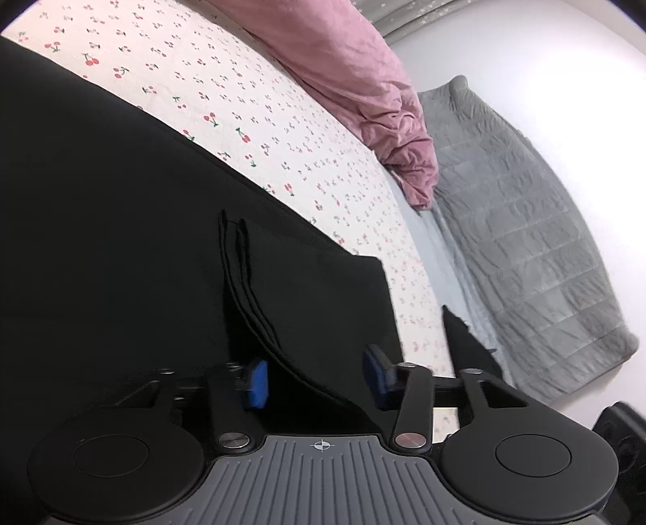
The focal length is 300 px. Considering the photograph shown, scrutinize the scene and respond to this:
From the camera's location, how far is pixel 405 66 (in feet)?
5.715

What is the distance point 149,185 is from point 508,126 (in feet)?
5.348

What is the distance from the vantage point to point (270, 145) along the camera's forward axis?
0.903 ft

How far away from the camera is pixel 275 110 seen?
342mm

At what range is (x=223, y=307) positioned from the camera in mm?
144

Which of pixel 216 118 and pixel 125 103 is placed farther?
pixel 216 118

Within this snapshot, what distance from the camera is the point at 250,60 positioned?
1.192ft

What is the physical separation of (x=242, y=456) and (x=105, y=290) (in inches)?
3.31

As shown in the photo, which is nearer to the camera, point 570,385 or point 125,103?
point 125,103

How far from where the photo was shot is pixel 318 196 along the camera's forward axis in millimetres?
316

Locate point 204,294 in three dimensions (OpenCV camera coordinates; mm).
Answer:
(-57, 7, 135)

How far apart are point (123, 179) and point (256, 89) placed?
0.291m

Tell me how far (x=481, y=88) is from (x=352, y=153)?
1453 millimetres

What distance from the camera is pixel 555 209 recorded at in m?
0.949

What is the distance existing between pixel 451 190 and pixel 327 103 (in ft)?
2.622

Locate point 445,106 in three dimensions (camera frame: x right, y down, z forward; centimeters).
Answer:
(66.9, -94.5, 136.1)

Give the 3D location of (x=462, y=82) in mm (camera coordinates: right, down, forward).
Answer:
(797, -1125, 1330)

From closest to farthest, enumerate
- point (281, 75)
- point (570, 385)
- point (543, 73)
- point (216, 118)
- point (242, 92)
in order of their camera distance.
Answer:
point (216, 118), point (242, 92), point (281, 75), point (570, 385), point (543, 73)

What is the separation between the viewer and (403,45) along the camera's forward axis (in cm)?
179.4

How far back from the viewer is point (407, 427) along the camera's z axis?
6.4 centimetres

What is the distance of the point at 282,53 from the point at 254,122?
1.059 ft

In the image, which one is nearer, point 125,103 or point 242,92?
point 125,103

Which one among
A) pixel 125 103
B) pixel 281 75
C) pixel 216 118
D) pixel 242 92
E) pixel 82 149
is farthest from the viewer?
pixel 281 75
